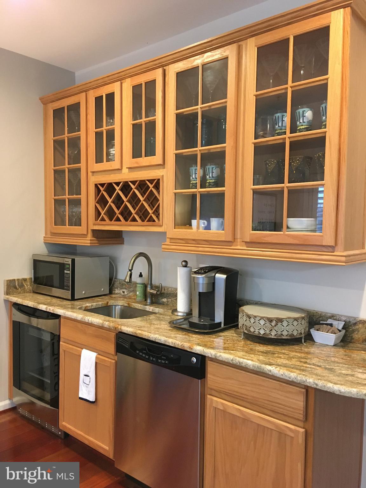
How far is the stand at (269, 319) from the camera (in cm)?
209.5
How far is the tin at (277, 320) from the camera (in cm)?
209.5
